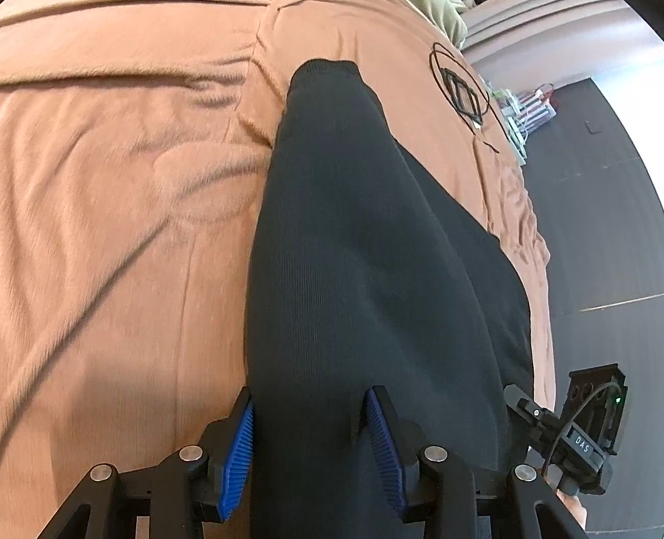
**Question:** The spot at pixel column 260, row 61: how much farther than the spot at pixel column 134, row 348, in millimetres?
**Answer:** 84

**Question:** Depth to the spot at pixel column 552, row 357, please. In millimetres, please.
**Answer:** 618

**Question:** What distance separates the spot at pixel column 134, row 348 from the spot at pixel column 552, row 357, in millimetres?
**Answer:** 838

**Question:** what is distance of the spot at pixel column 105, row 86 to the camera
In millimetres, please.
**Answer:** 100

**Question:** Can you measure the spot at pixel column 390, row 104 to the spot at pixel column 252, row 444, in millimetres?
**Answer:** 319

